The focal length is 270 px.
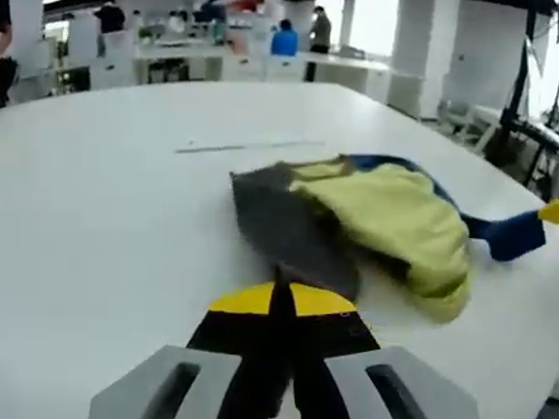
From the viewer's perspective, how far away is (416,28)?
3174mm

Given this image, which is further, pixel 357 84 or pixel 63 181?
pixel 357 84

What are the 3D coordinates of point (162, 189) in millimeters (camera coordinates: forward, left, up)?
(339, 158, 24)

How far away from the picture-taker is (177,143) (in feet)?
1.492

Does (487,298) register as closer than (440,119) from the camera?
Yes

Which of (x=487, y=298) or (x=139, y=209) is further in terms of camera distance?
(x=139, y=209)

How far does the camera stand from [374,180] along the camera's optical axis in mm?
271

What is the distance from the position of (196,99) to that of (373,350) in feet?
2.551

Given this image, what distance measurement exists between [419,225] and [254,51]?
240.6 cm

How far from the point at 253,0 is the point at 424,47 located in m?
4.262

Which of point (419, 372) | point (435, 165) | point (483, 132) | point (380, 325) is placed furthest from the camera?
point (483, 132)

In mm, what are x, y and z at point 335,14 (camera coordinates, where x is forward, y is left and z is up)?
(5134, -1384, 4642)

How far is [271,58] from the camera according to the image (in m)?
2.132

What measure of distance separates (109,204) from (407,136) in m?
0.683

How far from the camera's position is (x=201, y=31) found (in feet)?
15.215

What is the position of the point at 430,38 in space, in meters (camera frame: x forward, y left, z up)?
(2.997, -2.341, 2.510)

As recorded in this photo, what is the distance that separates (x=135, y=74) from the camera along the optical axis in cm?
180.5

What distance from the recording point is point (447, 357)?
0.176 m

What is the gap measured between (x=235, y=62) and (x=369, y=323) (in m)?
2.306

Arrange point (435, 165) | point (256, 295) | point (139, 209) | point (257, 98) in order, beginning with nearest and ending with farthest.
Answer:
point (256, 295) < point (139, 209) < point (435, 165) < point (257, 98)

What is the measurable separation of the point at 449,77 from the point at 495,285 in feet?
15.503

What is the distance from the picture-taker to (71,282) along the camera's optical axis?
19.4cm

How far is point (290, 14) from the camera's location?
5538 mm
